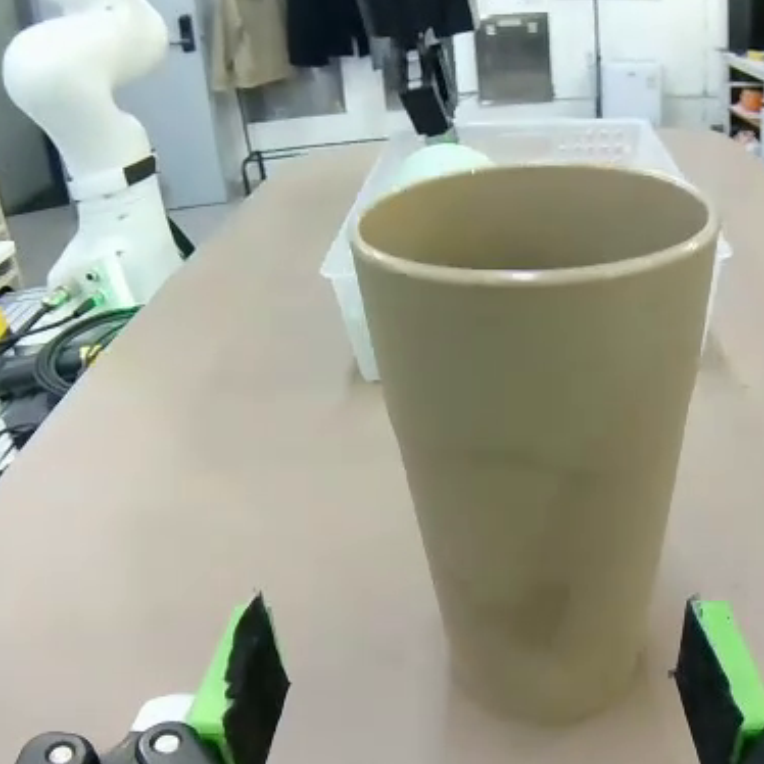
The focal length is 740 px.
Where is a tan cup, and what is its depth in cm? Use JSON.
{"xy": [538, 295], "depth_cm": 13.1}
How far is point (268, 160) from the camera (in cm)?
415.0
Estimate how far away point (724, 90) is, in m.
3.633
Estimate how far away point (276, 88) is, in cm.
392.2
